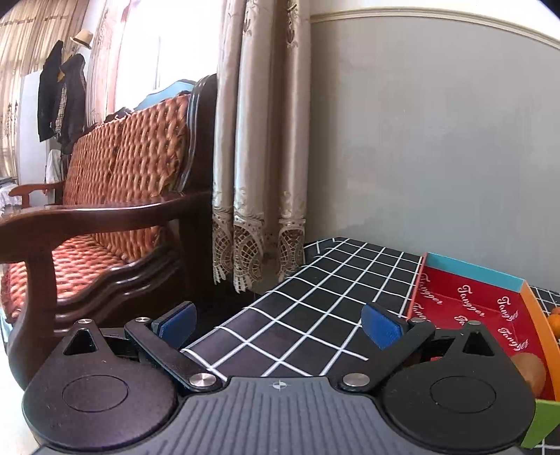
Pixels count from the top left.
<question>closer one? point (311,355) / the checked cloth at (315,298)</question>
<answer>point (311,355)</answer>
<question>Is point (256,37) more in the foreground than point (356,327)?</question>
<answer>no</answer>
<question>how far apart point (331,22) and the checked cloth at (315,298)
Measure in mm.</question>
<answer>621 mm</answer>
<question>Give me the range from the camera to point (238,184). Measure in mm.</question>
<answer>512 mm</answer>
<question>What is the depth value of point (77,292), in mm?</question>
<answer>439 mm</answer>
